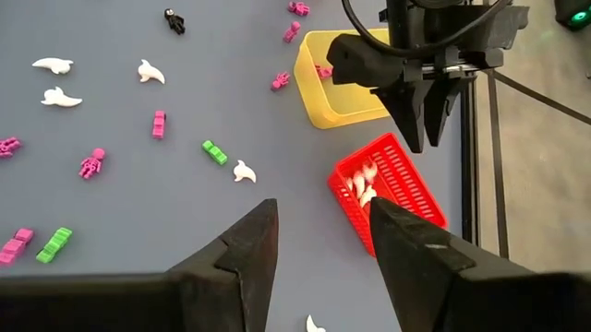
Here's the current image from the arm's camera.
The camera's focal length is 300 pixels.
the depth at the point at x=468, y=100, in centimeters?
56.9 cm

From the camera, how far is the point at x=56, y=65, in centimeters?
33.2 cm

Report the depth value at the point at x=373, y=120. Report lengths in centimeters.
48.6 cm

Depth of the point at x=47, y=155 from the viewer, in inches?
12.4 in

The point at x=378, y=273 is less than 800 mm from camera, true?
Yes

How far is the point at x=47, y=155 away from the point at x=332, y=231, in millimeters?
340 mm

